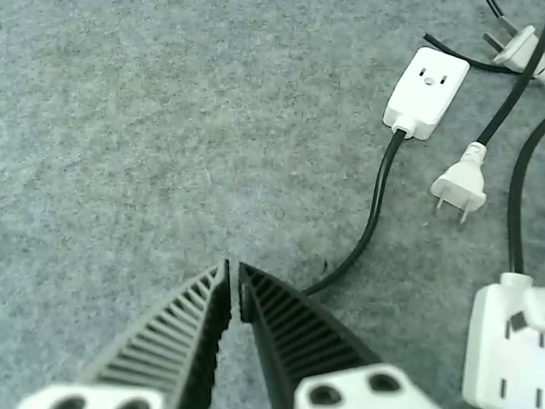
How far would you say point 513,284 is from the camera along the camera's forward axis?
15.8 centimetres

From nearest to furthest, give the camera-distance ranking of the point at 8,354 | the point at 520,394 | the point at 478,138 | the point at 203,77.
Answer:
the point at 520,394 → the point at 8,354 → the point at 478,138 → the point at 203,77

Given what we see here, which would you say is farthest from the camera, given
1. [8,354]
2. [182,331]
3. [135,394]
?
[8,354]

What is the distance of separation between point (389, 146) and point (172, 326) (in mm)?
153

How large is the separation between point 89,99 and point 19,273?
11.3 centimetres

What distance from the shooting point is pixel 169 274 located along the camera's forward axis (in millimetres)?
190

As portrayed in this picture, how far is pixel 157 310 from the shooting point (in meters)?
0.099

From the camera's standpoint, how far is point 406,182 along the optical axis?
0.205 meters

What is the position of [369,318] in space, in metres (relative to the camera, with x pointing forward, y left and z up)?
(0.175, -0.045, -0.052)

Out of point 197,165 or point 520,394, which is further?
point 197,165

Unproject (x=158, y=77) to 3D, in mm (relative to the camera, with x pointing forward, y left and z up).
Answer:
(249, 73, 82)

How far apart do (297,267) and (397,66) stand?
0.146 meters

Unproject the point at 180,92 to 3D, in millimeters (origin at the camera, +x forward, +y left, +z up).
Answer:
(242, 57, 71)

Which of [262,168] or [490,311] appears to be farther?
[262,168]

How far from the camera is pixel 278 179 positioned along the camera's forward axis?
21.0cm

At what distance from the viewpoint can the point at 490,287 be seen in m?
0.160

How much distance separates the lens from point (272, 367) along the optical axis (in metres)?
0.089

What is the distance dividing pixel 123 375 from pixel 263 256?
0.116 meters

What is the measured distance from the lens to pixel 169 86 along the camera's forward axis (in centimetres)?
24.5

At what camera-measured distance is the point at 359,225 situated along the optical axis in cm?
19.6

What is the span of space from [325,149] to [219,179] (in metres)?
0.062

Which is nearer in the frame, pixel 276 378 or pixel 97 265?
pixel 276 378

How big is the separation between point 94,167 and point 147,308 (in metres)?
0.090
